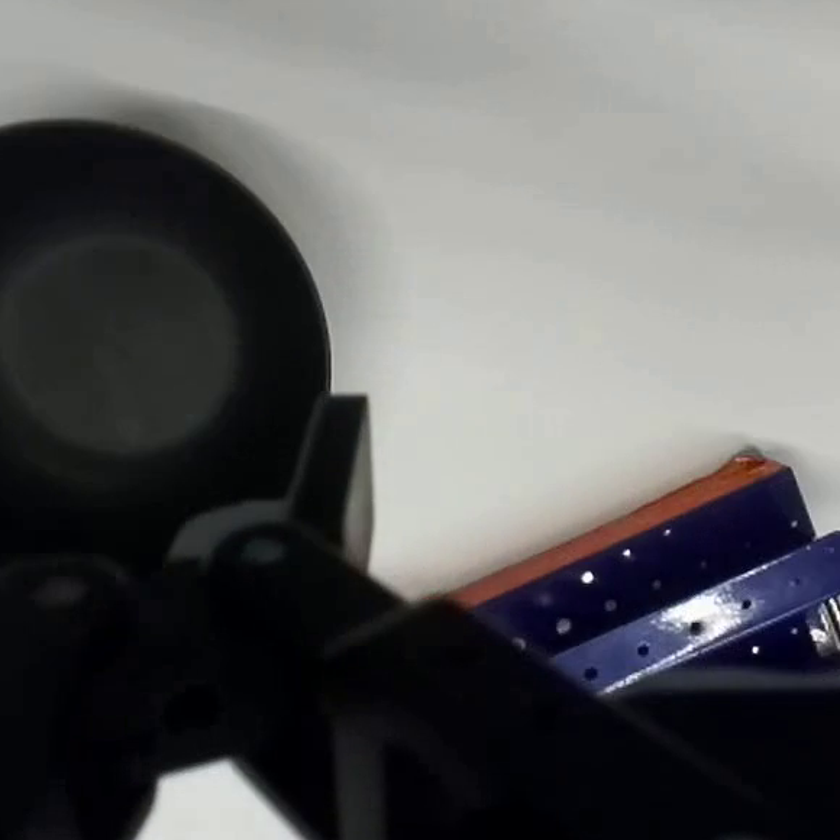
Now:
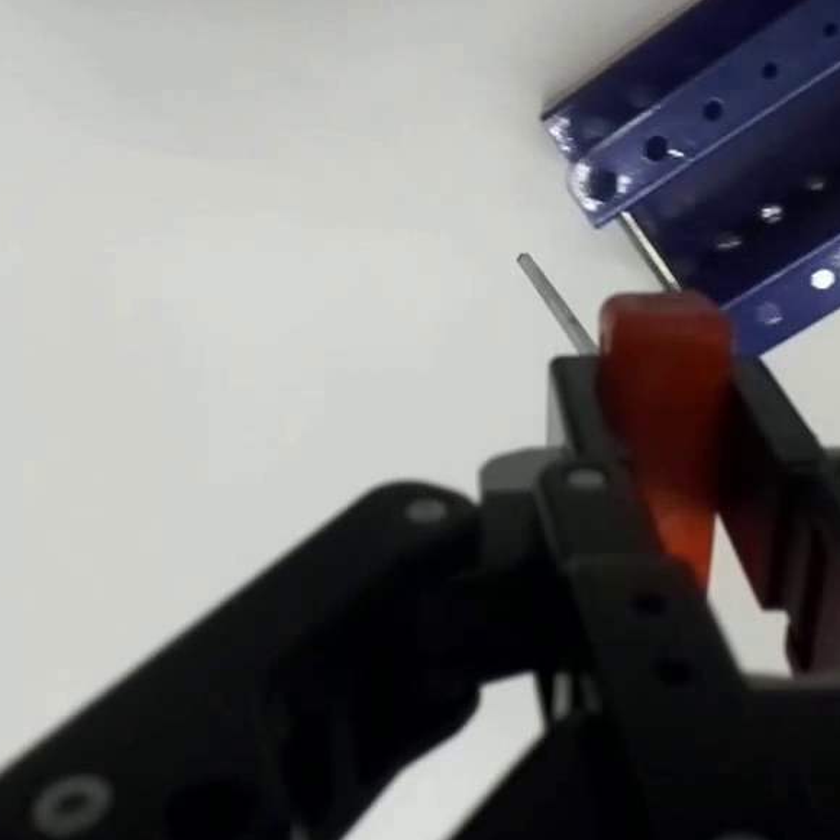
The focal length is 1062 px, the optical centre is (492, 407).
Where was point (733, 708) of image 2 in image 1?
on the gripper
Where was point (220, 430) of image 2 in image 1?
out of view
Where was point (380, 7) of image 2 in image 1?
hidden
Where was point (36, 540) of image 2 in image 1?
out of view
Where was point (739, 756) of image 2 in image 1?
on the gripper
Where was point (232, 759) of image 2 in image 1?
on the gripper
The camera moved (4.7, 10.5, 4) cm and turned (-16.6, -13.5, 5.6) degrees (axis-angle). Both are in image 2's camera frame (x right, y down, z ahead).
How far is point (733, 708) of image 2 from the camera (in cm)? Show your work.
Same point in image 1: it moves with the camera, so can't triangulate
Depth ≈ 8.4 cm
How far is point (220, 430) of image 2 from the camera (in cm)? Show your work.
Same point in image 1: out of view, so can't triangulate
Depth ≈ 48.3 cm
